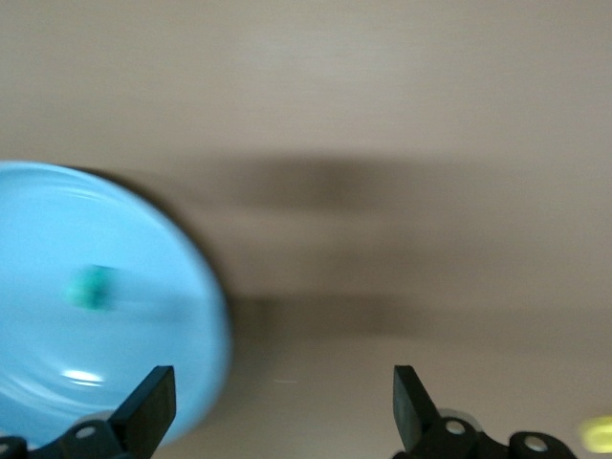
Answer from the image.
In the pointing direction, the distance still to close between the jaws and the blue plate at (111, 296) is 0.072m.
With respect to the fingers, the blue plate is located on the left.
In the wrist camera image, the vertical offset of the blue plate from the gripper's pointing line is 0.016m up.
